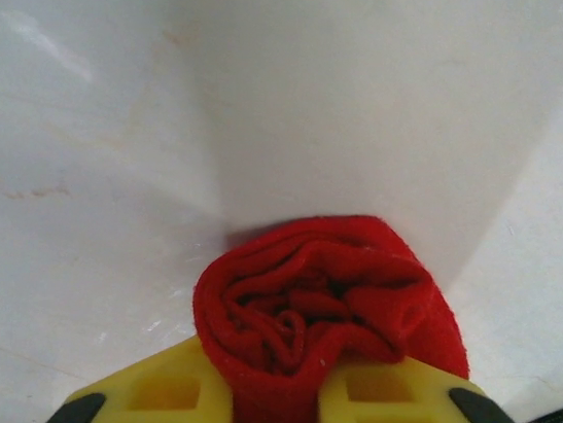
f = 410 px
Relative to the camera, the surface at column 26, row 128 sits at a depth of 6.4 cm.
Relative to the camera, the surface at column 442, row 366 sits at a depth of 9.5 cm.
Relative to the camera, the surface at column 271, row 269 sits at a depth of 8.3 cm.
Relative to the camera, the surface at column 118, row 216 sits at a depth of 7.9 cm.
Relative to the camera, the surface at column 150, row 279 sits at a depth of 9.1 cm.
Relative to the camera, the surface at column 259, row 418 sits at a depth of 6.9 cm.
